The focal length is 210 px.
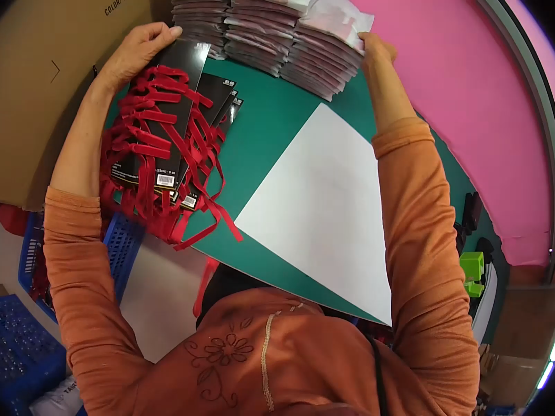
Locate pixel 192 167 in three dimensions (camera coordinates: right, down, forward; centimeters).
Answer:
(-11.1, -5.4, 26.3)

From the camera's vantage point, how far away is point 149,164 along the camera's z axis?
0.722ft

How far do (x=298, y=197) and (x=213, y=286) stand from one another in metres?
0.316

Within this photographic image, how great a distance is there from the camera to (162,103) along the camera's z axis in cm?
21.5

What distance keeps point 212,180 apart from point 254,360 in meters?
0.266

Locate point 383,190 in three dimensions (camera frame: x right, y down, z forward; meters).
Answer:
(0.127, -0.021, 0.232)

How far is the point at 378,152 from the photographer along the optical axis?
0.236m

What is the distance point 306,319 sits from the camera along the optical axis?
0.276 metres

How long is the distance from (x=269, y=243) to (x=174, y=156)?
19.5 cm

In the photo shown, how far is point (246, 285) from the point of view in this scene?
472 millimetres

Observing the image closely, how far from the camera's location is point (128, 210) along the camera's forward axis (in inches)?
10.72

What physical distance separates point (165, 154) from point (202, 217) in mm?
122

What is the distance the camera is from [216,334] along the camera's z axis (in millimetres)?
222

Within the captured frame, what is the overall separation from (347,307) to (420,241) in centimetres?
25.8

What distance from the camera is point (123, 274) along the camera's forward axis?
809mm

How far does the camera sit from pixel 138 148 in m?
0.208

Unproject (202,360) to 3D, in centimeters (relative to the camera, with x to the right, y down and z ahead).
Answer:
(-7.8, 16.4, 17.6)
